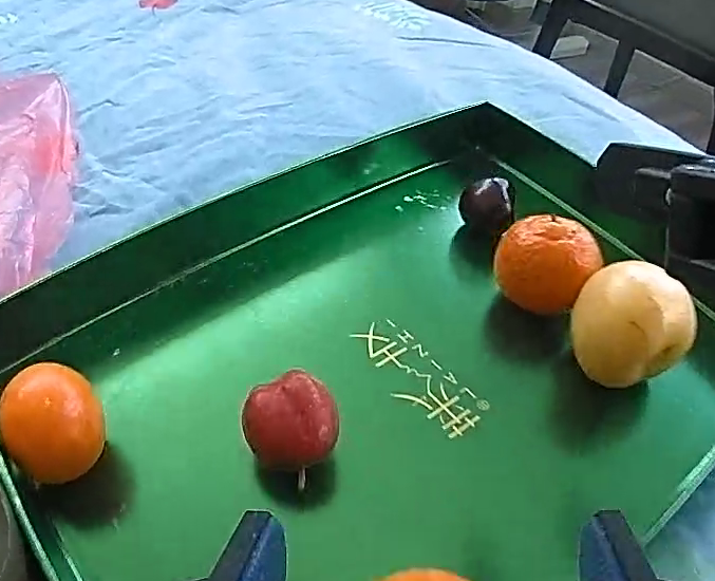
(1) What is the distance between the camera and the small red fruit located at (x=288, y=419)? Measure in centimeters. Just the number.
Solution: 20.5
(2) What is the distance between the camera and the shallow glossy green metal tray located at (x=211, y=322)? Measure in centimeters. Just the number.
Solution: 27.0
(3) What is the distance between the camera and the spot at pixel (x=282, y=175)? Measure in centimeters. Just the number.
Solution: 30.0
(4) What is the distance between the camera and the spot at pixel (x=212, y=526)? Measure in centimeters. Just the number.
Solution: 20.3
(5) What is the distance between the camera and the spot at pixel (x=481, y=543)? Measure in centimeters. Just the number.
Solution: 20.0
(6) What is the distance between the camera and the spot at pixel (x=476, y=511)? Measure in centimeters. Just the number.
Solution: 20.9
